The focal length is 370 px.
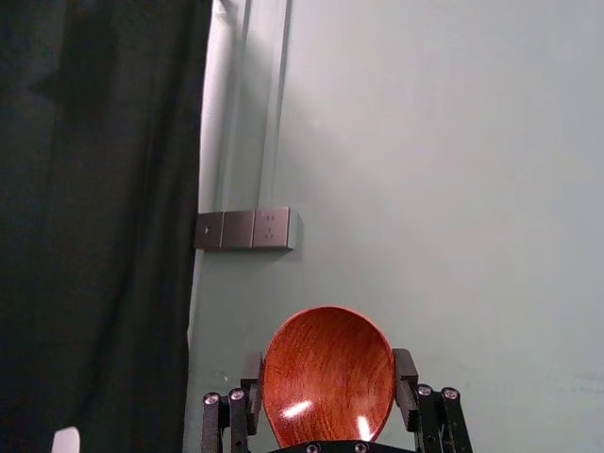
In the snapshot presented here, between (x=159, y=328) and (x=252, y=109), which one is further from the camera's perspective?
(x=252, y=109)

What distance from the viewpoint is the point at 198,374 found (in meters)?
0.86

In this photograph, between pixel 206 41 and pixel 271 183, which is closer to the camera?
pixel 271 183

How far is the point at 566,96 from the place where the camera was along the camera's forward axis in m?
0.62

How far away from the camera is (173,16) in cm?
91.6

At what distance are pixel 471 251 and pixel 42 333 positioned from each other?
80.7cm

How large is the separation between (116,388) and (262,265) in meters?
0.41

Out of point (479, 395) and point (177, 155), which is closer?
point (479, 395)

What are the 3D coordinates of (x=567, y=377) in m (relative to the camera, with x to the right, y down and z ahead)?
(0.399, 0.224, 0.551)

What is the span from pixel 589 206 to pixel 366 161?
0.39 meters

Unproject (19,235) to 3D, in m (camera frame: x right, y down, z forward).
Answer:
(-0.521, 0.015, 0.680)

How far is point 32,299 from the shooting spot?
0.69 meters

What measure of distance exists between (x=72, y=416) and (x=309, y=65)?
911 mm

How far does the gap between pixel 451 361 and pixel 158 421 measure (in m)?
0.63

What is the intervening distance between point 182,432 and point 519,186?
33.83 inches

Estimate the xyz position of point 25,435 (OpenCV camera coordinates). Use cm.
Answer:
(-50.8, 38.3, 67.9)

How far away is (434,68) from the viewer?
2.428 ft

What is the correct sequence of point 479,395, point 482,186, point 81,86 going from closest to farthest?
point 479,395 < point 482,186 < point 81,86

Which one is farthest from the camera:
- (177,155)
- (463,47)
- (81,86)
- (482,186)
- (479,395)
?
(177,155)

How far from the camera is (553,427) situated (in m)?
0.55

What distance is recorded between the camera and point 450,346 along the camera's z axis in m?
0.63

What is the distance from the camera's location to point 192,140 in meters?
0.94

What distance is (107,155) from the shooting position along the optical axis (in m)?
0.80
